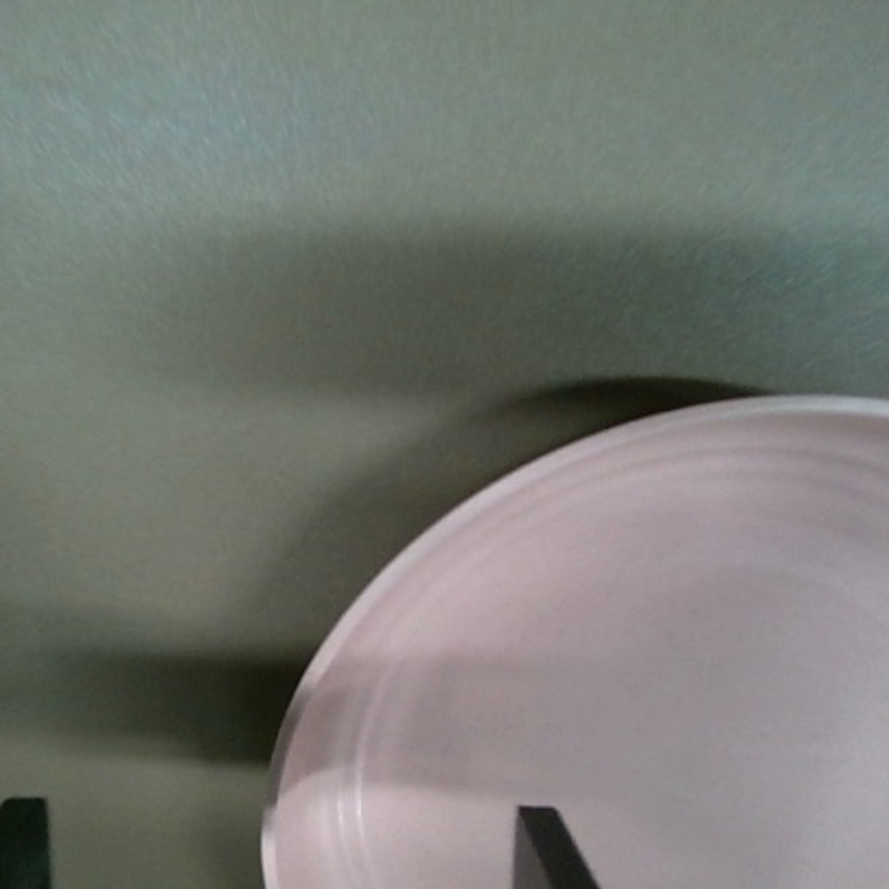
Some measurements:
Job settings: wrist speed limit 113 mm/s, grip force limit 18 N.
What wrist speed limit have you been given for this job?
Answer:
113 mm/s
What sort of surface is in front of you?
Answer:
A plain, smooth grey-green surface
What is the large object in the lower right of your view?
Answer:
It is a round, pale pink dish with a raised rim, like a plate or shallow bowl.
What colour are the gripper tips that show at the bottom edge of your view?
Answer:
Dark, nearly black
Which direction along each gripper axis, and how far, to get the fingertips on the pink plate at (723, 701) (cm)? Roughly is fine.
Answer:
Right 10 cm / up 2 cm / forward 3 cm.
